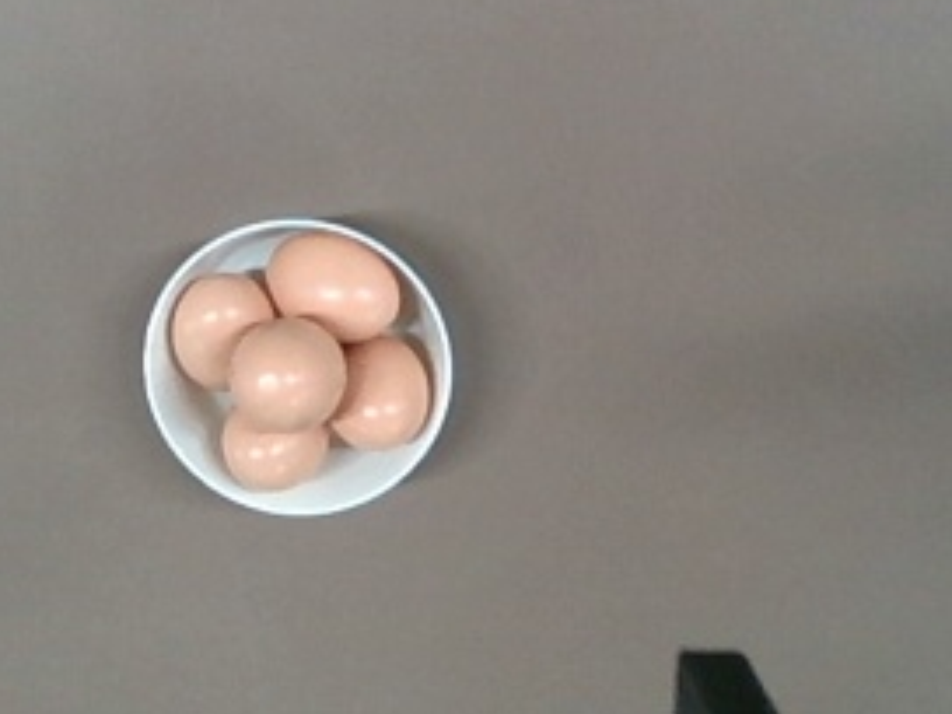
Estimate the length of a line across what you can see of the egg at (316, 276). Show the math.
Actual size ≈ 5.2 cm
Edge pixels: (273, 256), (396, 314)
Size in the image = √((396 − 273)² + (314 − 256)²) = 136 px
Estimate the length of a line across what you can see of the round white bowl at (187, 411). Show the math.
Actual size ≈ 12.0 cm
Edge pixels: (145, 369), (449, 369)
Size in the image = 449 − 145 = 304 px
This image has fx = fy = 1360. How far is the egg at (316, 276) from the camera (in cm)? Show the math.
Distance from the camera = focal length × actual size ÷ size in the image = 1360 × 5.2 ÷ 136 = 52.0 cm
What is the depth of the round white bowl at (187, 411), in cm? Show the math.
Distance from the camera = focal length × actual size ÷ size in the image = 1360 × 12.0 ÷ 304 = 53.7 cm
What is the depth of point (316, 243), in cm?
52.1
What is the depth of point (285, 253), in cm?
52.6
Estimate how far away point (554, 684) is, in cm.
59.0
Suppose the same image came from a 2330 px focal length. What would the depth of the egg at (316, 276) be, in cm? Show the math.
Distance from the camera = focal length × actual size ÷ size in the image = 2330 × 5.2 ÷ 136 = 89.1 cm
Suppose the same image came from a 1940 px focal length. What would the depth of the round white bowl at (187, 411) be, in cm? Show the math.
Distance from the camera = focal length × actual size ÷ size in the image = 1940 × 12.0 ÷ 304 = 76.6 cm
